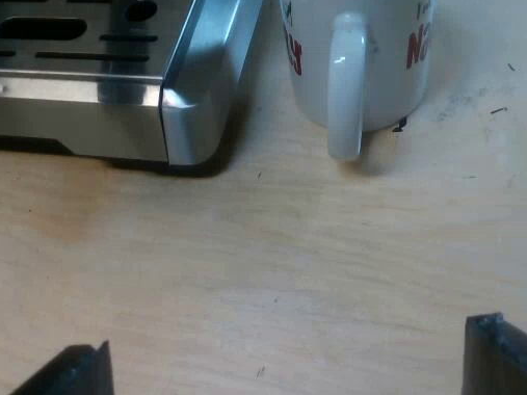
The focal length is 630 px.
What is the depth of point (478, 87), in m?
0.377
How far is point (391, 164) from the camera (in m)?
0.353
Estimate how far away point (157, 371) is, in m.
0.302
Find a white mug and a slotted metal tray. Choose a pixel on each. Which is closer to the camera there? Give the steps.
White mug: at (358, 50), depth ≈ 28.9 cm
Slotted metal tray: at (32, 29), depth ≈ 37.4 cm
Comparison: 28.9 < 37.4
Closer to the camera: white mug
